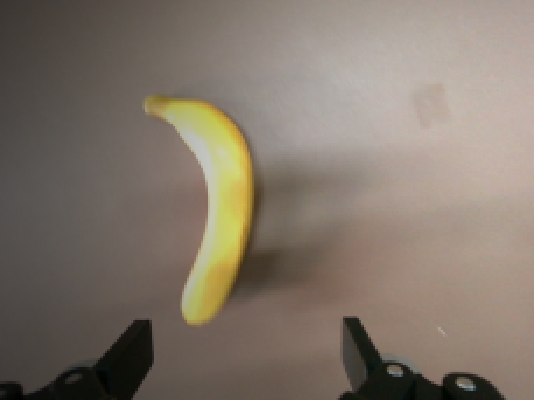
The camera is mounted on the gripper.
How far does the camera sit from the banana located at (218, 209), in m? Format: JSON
{"estimate_m": 0.240}

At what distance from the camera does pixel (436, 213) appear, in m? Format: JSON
{"estimate_m": 0.260}

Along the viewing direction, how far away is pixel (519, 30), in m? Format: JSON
{"estimate_m": 0.228}

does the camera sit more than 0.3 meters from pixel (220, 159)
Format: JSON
{"estimate": false}

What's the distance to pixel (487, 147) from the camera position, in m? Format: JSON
{"estimate_m": 0.246}

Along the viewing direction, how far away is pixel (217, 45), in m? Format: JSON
{"estimate_m": 0.249}

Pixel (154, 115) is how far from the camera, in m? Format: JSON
{"estimate_m": 0.260}

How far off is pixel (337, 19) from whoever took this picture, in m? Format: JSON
{"estimate_m": 0.237}

